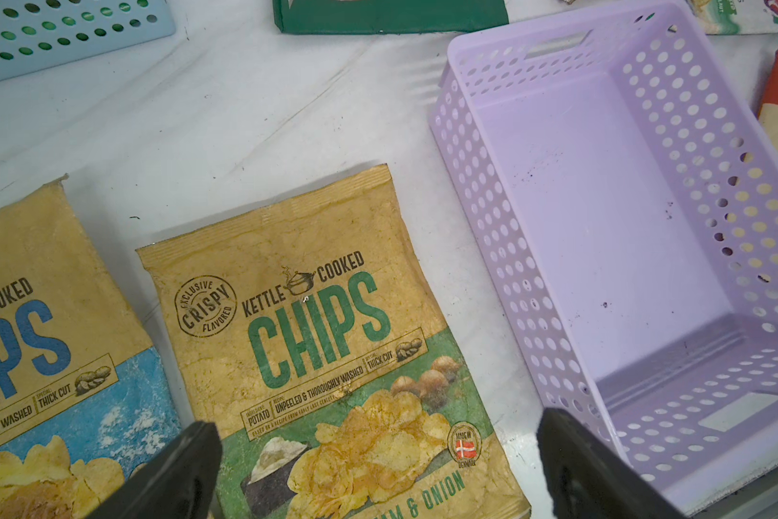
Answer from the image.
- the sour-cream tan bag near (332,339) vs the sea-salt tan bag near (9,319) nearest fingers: the sour-cream tan bag
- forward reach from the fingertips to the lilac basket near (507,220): 16 centimetres
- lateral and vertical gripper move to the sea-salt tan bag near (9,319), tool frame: left 25 centimetres / down 6 centimetres
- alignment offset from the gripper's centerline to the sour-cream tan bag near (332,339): left 2 centimetres / down 9 centimetres
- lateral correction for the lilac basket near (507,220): right 11 centimetres
